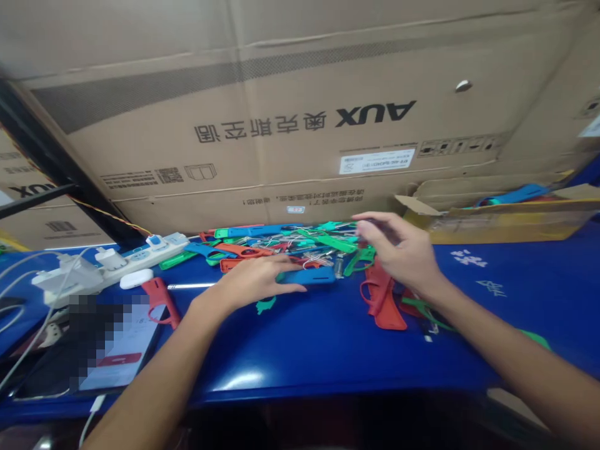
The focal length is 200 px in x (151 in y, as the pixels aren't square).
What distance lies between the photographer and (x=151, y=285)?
340 millimetres

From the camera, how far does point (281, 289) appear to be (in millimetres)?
294

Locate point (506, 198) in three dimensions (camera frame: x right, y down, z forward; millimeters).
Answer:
(435, -76, 508)

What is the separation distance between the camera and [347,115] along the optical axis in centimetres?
36.5

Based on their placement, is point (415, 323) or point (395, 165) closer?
point (415, 323)

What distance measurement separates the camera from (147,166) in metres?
0.363

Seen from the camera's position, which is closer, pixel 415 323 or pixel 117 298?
pixel 415 323

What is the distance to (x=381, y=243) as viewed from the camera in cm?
25.7

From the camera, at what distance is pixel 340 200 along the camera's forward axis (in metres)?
0.505

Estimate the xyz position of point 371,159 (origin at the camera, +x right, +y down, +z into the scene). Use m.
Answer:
(0.141, -0.177, 0.435)

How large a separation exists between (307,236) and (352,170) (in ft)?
0.700

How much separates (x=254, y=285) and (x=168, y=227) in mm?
385

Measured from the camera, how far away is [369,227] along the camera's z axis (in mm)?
262

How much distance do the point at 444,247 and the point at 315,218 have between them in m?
0.284

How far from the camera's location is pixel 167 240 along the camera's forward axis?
1.488ft

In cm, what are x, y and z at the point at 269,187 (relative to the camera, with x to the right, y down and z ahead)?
(-7.1, -11.1, 44.9)

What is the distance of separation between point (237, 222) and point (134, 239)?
28.4 centimetres

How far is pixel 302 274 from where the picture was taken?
330mm

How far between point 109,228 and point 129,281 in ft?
0.656

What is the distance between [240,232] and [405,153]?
41.4cm
